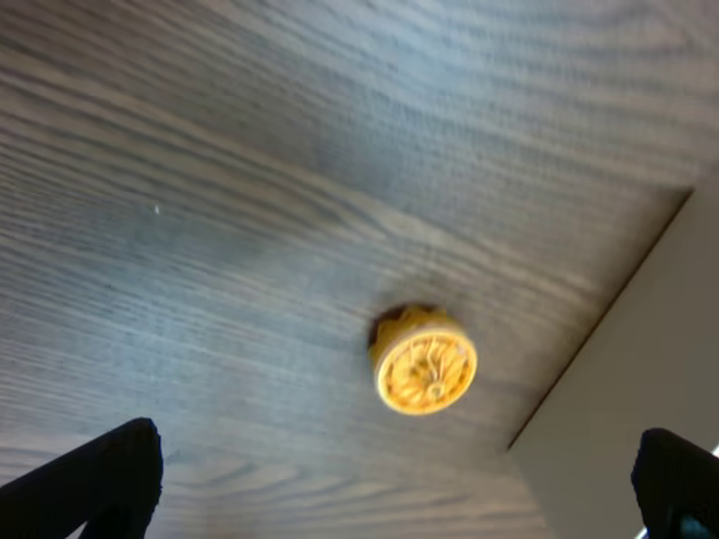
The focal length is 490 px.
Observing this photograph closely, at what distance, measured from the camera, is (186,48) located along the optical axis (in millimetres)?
180

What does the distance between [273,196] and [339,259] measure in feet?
0.14

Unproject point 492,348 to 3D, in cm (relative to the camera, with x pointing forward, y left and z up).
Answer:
(26.4, -7.4, -4.4)

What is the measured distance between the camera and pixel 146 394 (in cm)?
24.0

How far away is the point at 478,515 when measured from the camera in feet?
1.07

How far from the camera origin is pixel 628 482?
0.727 ft

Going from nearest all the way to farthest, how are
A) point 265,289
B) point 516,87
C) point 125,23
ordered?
point 125,23, point 516,87, point 265,289

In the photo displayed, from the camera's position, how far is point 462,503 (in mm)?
318

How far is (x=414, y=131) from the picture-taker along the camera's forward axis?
0.20 m

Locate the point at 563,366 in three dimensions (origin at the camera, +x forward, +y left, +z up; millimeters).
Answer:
(280, -122, -57)

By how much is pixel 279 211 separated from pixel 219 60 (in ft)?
0.20

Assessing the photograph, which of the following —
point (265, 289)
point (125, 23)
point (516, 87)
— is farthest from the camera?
point (265, 289)

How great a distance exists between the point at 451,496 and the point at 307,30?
0.28m

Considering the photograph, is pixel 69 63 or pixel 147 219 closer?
pixel 69 63

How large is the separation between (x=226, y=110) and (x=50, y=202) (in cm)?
7.7

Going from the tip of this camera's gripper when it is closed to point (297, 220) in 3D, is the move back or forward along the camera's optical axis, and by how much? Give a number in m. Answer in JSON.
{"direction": "forward", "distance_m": 0.120}

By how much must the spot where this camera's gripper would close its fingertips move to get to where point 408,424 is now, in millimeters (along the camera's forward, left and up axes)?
(184, -21, -55)

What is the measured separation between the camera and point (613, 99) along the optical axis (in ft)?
0.70

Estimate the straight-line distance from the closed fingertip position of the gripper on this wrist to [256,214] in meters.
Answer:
0.14

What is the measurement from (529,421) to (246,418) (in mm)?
170

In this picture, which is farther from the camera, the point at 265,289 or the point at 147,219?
the point at 265,289

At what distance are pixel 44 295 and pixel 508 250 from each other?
8.16 inches

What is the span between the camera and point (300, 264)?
0.22 m

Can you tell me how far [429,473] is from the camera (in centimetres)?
30.0

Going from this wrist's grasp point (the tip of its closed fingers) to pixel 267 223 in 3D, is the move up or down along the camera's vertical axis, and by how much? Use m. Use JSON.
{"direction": "up", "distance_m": 0.054}

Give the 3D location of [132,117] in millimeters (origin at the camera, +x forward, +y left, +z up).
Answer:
(187, 83, 56)
